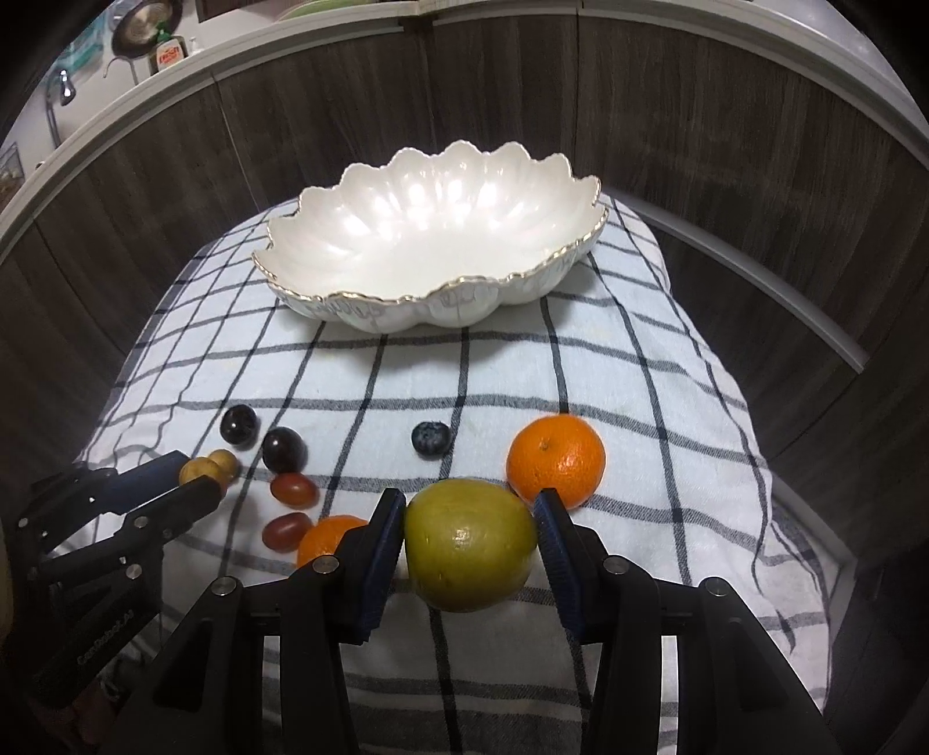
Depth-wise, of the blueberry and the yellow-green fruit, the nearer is the yellow-green fruit.
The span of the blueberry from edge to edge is 0.022 metres.
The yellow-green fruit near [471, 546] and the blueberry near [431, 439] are 0.096 metres apart.
